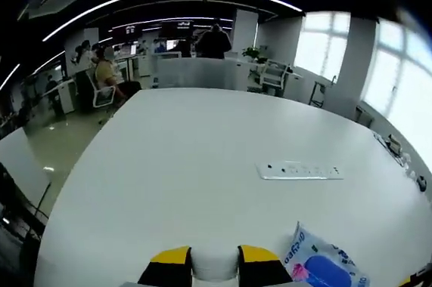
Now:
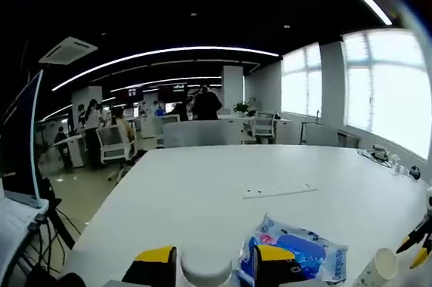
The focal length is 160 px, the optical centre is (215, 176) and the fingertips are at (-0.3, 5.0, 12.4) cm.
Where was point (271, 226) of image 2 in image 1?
[301, 242]
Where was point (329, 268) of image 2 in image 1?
out of view
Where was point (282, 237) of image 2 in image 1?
[311, 258]
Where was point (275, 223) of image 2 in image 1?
[307, 235]
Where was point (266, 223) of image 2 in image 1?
[298, 237]
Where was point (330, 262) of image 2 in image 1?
out of view
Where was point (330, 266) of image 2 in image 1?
out of view
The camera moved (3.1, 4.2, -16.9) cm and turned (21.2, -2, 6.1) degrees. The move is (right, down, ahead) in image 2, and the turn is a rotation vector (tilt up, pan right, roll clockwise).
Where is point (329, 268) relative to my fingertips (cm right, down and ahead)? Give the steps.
Same point in image 1: out of view, so can't triangulate
Depth ≈ 20.1 cm
Right of the camera ≈ 21.1 cm
Down from the camera ≈ 17.0 cm
From the fingertips = (right, down, depth) − fingertips = (21.1, 17.0, 20.1) − (-0.3, 5.0, 12.4) = (21.4, 12.0, 7.7) cm
If I closed now, would that point be between the fingertips? no
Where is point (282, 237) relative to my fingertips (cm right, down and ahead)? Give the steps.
Same point in image 1: (311, 258)
Lens distortion: too large to triangulate
Depth ≈ 29.5 cm
Right of the camera ≈ 14.0 cm
Down from the camera ≈ 12.7 cm
From the fingertips = (right, down, depth) − fingertips = (14.0, 12.7, 29.5) − (-0.3, 5.0, 12.4) = (14.3, 7.7, 17.1) cm
If I closed now, would that point be between the fingertips? no
